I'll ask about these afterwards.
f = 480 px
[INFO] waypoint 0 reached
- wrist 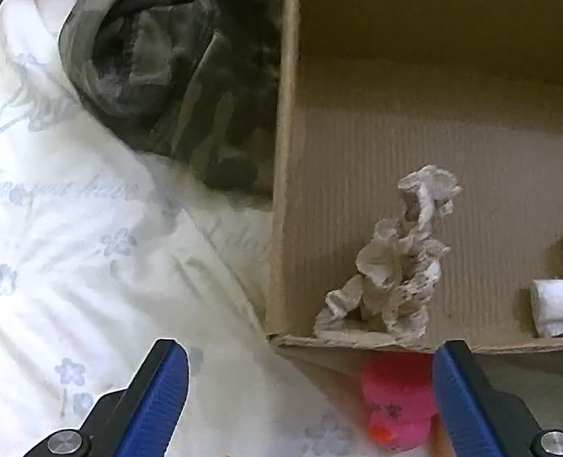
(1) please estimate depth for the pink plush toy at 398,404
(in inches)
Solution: 7.4
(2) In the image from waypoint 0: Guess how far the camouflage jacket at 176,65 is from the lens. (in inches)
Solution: 10.0
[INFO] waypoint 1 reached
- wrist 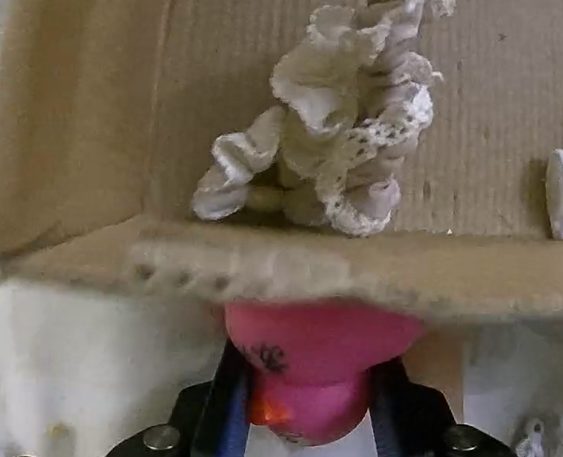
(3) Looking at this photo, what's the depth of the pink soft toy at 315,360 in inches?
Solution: 3.6
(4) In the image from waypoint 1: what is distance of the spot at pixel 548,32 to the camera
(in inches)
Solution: 6.3
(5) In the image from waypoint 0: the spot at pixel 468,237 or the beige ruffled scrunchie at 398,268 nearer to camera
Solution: beige ruffled scrunchie at 398,268
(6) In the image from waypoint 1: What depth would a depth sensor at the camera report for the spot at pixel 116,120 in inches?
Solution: 3.5
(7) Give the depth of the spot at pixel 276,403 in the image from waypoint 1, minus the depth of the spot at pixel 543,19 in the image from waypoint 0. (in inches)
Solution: -5.0
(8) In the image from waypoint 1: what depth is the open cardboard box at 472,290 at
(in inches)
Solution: 2.2
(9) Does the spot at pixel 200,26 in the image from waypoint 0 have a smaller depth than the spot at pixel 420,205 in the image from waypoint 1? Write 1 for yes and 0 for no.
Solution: 0
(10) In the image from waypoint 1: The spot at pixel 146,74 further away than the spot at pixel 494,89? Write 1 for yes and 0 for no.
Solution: 0
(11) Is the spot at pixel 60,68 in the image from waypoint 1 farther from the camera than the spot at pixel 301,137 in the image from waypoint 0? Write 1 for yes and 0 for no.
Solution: 0
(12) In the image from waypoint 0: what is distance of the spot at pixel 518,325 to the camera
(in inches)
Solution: 9.4
